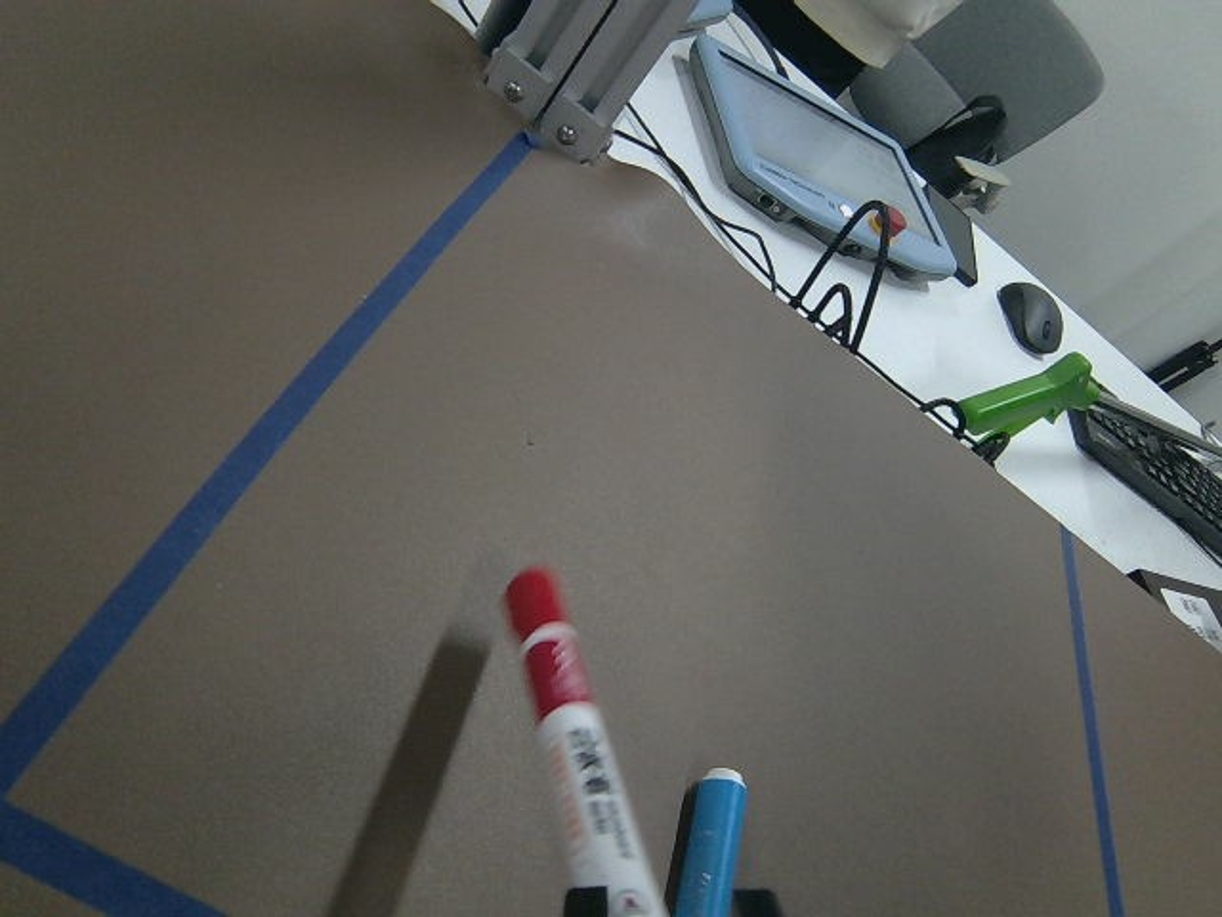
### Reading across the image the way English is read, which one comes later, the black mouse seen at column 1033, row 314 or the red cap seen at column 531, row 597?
the black mouse

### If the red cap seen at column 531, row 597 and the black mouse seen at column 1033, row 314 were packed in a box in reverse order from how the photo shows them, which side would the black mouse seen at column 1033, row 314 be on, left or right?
left

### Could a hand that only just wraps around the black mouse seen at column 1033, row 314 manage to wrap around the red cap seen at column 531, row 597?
yes

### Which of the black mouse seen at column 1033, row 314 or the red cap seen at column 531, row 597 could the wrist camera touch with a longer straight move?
the black mouse

